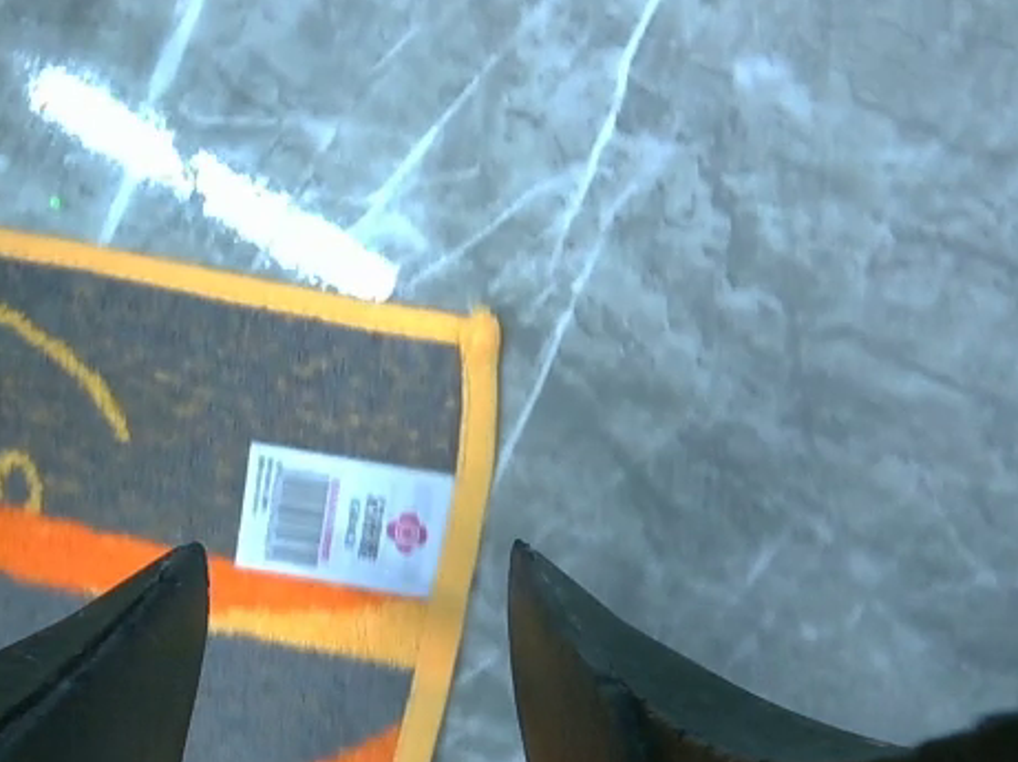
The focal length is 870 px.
Based on the photo, the length of the small white label is estimated at 49 mm.
The distance from the camera to the small white label is 210 mm.
The physical width of the small white label comes out to 30 mm.
